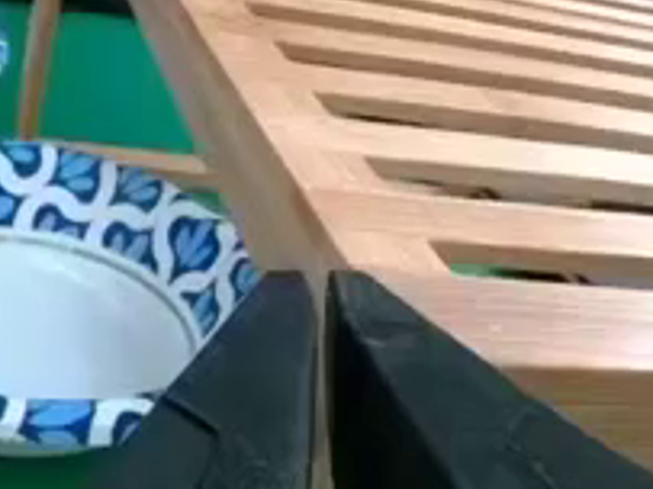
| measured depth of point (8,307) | 385 mm |
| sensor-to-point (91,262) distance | 418 mm |
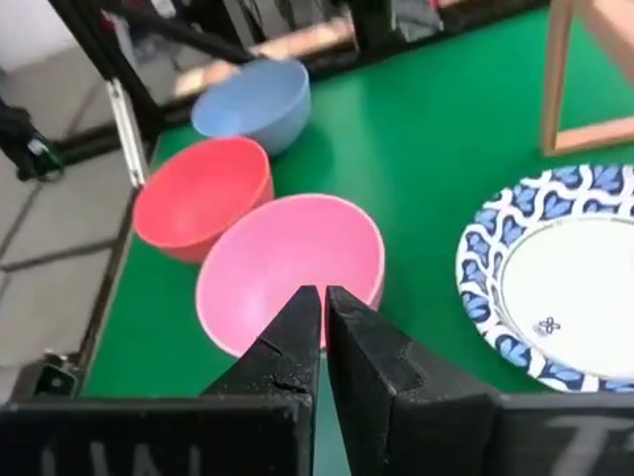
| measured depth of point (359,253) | 358 mm |
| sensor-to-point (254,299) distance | 380 mm |
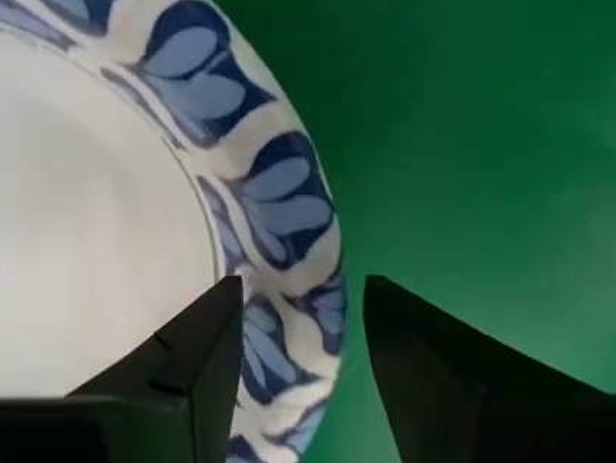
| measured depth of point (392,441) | 185 mm |
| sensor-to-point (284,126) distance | 85 mm |
